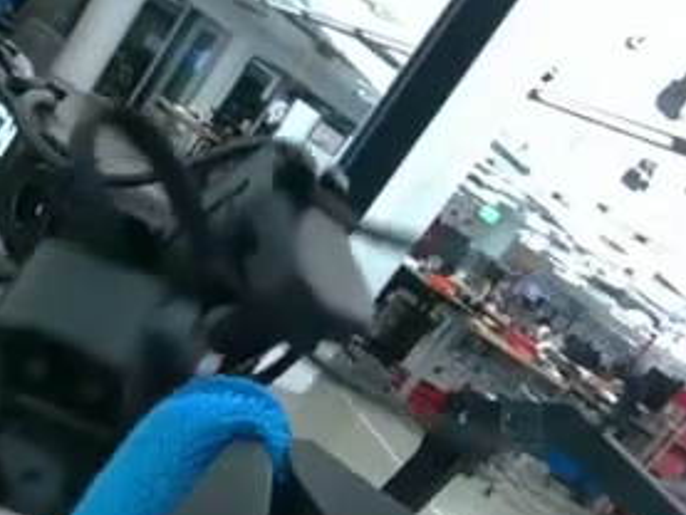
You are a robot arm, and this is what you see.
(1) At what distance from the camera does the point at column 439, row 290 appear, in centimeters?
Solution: about 527.5 centimeters
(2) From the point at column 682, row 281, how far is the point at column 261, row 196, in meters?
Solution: about 5.073 meters
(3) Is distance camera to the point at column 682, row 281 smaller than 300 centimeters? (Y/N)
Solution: N
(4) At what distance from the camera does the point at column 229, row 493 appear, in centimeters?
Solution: about 8.3 centimeters
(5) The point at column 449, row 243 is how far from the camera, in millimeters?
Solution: about 5129 millimeters
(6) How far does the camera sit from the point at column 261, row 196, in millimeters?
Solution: about 289 millimeters
